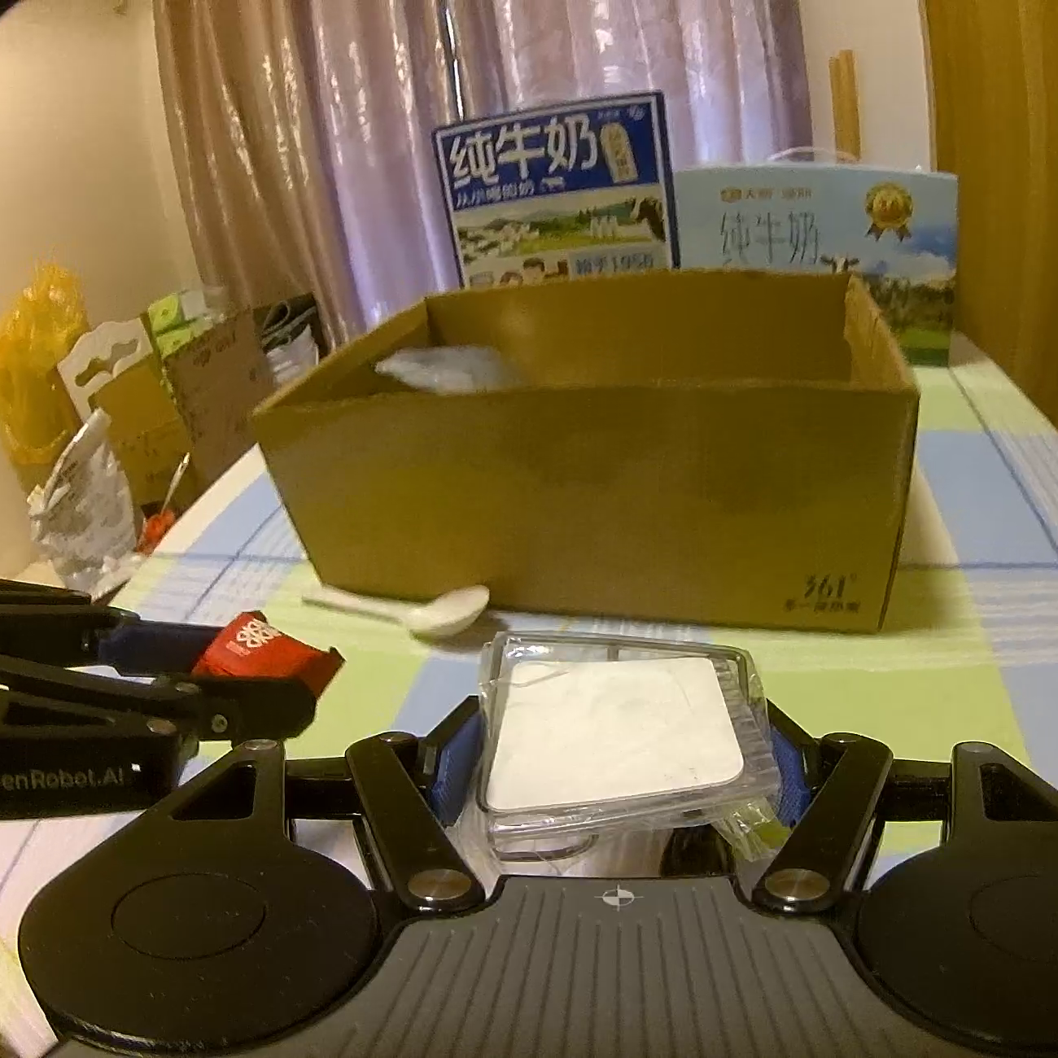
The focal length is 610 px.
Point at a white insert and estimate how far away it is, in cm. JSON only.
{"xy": [584, 732], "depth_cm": 12.1}
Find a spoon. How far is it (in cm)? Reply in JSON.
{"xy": [453, 611], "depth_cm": 31.3}
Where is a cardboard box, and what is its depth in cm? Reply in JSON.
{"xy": [701, 446], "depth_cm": 24.1}
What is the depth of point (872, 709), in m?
0.25
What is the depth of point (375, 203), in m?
1.34
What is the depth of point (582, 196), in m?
0.50
